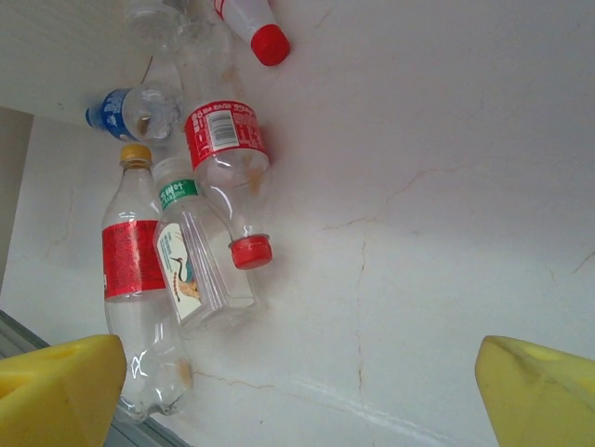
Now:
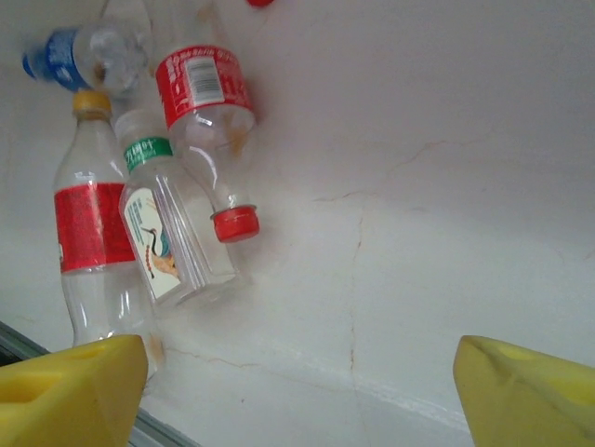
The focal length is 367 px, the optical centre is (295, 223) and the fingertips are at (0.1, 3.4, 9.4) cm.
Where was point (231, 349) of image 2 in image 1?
[251, 371]
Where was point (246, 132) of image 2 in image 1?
[262, 172]
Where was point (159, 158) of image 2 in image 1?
[187, 197]
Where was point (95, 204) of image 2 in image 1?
[134, 238]
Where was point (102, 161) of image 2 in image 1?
[143, 203]
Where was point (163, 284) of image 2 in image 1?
[187, 306]
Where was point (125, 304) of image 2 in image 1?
[160, 331]
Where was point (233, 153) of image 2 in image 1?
[252, 191]
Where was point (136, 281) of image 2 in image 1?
[167, 309]
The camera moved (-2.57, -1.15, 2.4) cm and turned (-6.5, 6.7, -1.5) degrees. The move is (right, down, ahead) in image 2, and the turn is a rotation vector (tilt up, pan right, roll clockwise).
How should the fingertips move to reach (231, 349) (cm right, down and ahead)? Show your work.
Same point in image 1: (251, 371)
Lens distortion: small
With the camera's turn undone = (251, 371) rotated by (6.5, -6.7, 1.5) degrees = (206, 325)
Shift in x = 206 − 231 = -25 px
Pixels from centre = 206 − 295 = -89 px
Depth = (focal length × move right − pixels from centre × move ahead) ÷ shift = (367 × (-2.57) − (-89) × 2.4) ÷ (-25) = (-943.19 − (-213.6)) ÷ (-25) = -729.59 ÷ (-25) = 29.2 cm
Right of the camera = (x − centre x) × depth ÷ focal length = (231 − 295) × 29.2 ÷ 367 = -5.1 cm
Down from the camera = (y − centre y) × depth ÷ focal length = (349 − 223) × 29.2 ÷ 367 = 10.0 cm
Offset = (right, down, depth) − fingertips = (-5.1, 10.0, 29.2) − (0.1, 3.4, 9.4) = (-5.2, 6.6, 19.8) cm
Between the fingers? no
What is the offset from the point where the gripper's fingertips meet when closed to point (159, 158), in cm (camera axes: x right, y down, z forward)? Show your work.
Same point in image 1: (187, 197)
Lens distortion: small
With the camera's turn undone = (187, 197) rotated by (6.5, -6.7, 1.5) degrees = (138, 149)
Shift in x = 138 − 159 = -21 px
Pixels from centre = 138 − 295 = -157 px
Depth = (focal length × move right − pixels from centre × move ahead) ÷ shift = (367 × (-2.57) − (-157) × 2.4) ÷ (-21) = (-943.19 − (-376.8)) ÷ (-21) = -566.39 ÷ (-21) = 27.0 cm
Right of the camera = (x − centre x) × depth ÷ focal length = (159 − 295) × 27.0 ÷ 367 = -10.0 cm
Down from the camera = (y − centre y) × depth ÷ focal length = (158 − 223) × 27.0 ÷ 367 = -4.8 cm
Offset = (right, down, depth) − fingertips = (-10.0, -4.8, 27.0) − (0.1, 3.4, 9.4) = (-10.1, -8.2, 17.6) cm
Between the fingers? no
